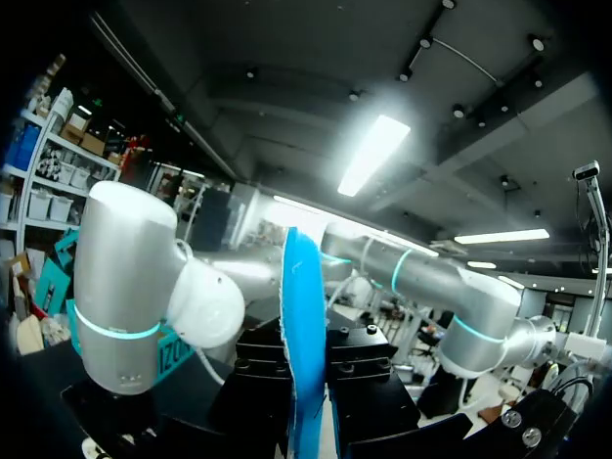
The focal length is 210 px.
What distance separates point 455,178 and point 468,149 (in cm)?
92.1

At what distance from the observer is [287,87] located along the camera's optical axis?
2493 mm

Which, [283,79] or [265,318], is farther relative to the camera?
[283,79]

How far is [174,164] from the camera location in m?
4.079

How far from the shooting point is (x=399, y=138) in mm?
1608

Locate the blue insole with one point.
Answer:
(304, 319)

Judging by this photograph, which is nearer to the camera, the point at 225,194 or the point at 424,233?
the point at 225,194

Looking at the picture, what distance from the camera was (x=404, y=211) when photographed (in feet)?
17.767

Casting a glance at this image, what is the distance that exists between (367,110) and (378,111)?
0.169 meters

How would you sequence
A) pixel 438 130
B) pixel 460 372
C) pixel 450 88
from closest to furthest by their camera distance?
pixel 460 372 → pixel 450 88 → pixel 438 130

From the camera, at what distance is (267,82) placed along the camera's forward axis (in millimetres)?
2481

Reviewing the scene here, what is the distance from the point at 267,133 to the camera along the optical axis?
414.2 cm

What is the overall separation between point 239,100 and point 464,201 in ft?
15.018

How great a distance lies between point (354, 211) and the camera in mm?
5891

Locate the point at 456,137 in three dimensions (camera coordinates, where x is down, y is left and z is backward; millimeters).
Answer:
(-1228, -1923, -1961)

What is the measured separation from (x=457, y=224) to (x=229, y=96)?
5895 millimetres

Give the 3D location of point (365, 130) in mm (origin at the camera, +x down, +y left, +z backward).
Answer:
(-1468, -855, -2715)

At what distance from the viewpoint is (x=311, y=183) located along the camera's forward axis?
19.892 ft
